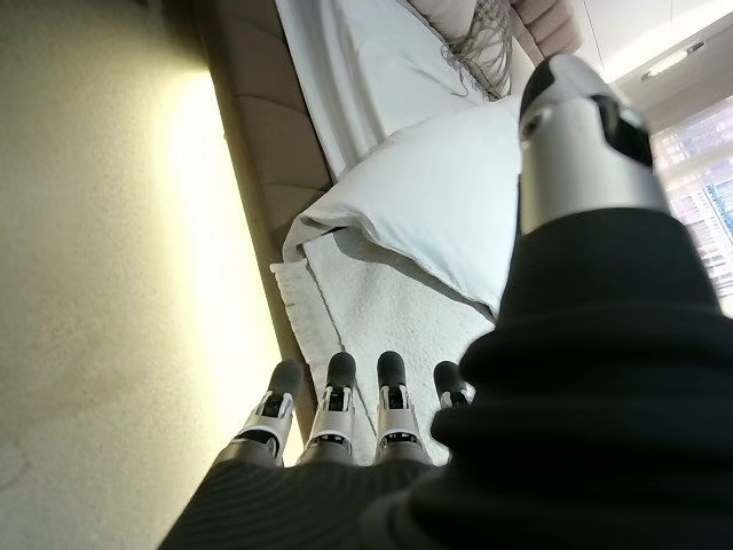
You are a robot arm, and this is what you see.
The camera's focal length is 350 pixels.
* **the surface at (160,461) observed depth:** 0.569m
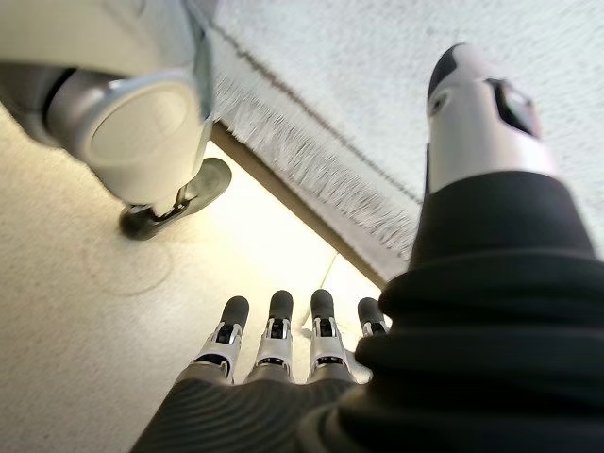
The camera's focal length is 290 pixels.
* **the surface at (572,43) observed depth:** 0.220m
